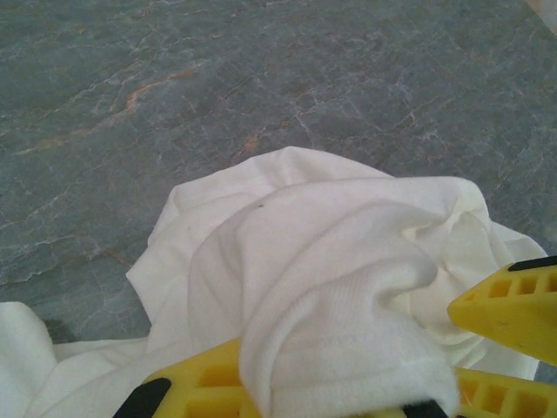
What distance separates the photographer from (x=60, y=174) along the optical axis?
263mm

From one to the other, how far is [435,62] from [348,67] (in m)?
0.13

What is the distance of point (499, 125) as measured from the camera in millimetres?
414

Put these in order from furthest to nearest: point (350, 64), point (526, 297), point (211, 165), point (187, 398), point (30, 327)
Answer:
point (350, 64), point (211, 165), point (30, 327), point (526, 297), point (187, 398)

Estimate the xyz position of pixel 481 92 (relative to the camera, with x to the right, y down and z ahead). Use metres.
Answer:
(0.265, -0.150, 0.434)

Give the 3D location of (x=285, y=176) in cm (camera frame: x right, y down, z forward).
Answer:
(0.9, -2.7, 27.8)

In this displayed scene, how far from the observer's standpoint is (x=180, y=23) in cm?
36.0

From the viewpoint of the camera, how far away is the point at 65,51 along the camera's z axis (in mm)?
312

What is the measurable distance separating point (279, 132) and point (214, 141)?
0.06 meters

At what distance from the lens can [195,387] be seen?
6.2 cm

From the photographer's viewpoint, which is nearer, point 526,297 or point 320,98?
point 526,297

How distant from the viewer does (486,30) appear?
0.50 meters

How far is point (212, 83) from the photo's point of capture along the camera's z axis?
0.34 m

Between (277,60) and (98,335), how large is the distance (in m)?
0.31

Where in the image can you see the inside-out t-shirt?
(331, 262)

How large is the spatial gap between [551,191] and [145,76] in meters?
0.45

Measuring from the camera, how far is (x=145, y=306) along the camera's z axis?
0.22m

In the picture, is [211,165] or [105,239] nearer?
[105,239]
